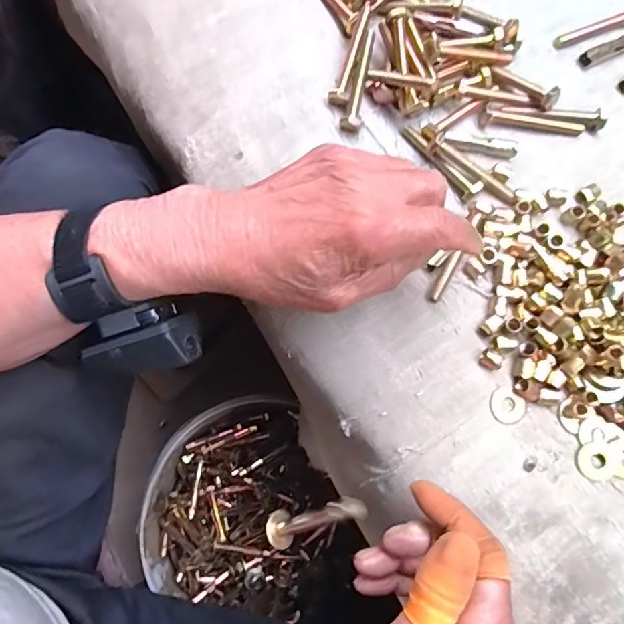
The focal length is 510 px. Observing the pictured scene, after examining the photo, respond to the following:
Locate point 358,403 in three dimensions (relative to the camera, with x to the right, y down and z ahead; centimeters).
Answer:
(2.7, 5.4, 30.1)

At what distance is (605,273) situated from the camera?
0.298 m

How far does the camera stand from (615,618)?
27.1 centimetres

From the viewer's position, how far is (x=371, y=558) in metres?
0.271

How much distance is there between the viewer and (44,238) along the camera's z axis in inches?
10.29

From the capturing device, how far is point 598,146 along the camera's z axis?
339mm

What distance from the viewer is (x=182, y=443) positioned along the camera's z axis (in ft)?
1.822

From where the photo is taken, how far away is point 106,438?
393 millimetres

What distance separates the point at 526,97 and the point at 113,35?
0.957 feet

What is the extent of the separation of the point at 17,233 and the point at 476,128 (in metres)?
0.290

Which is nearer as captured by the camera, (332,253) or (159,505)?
(332,253)

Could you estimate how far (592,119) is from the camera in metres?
0.337

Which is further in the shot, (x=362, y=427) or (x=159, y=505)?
(x=159, y=505)

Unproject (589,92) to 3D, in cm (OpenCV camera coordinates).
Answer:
(18.5, -14.7, 34.7)

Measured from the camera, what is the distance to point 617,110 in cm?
34.6

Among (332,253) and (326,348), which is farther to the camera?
(326,348)

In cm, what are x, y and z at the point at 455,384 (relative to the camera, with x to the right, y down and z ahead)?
(8.2, 4.2, 29.6)

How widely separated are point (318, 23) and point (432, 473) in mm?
309

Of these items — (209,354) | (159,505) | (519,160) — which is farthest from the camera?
(209,354)

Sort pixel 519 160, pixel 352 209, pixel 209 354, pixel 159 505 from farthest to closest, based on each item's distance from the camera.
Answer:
pixel 209 354, pixel 159 505, pixel 519 160, pixel 352 209

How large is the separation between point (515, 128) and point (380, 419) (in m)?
0.213

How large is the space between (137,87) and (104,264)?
0.566 feet

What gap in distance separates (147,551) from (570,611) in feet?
1.293
